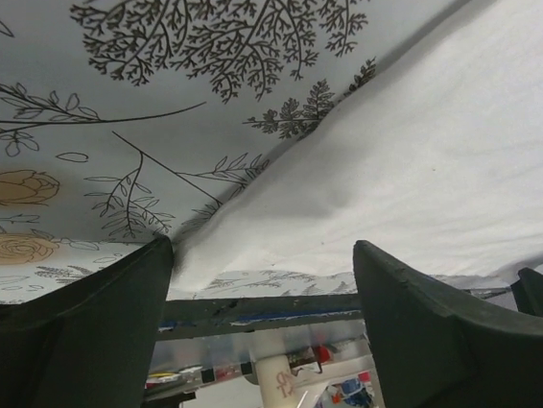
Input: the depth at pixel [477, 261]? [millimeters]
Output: about 357 millimeters
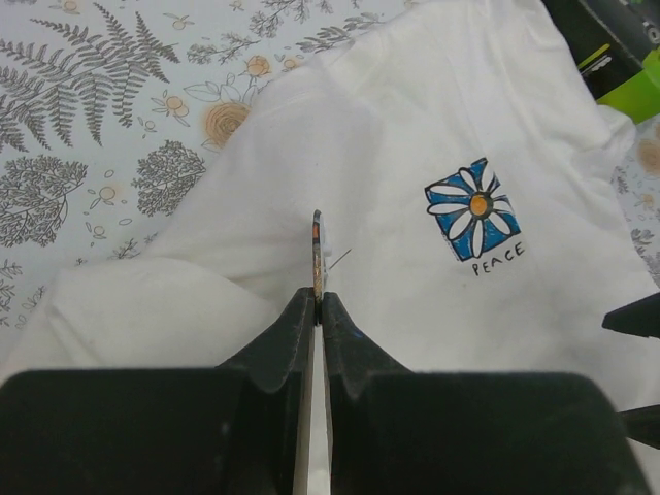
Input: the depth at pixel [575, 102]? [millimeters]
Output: about 387 millimeters
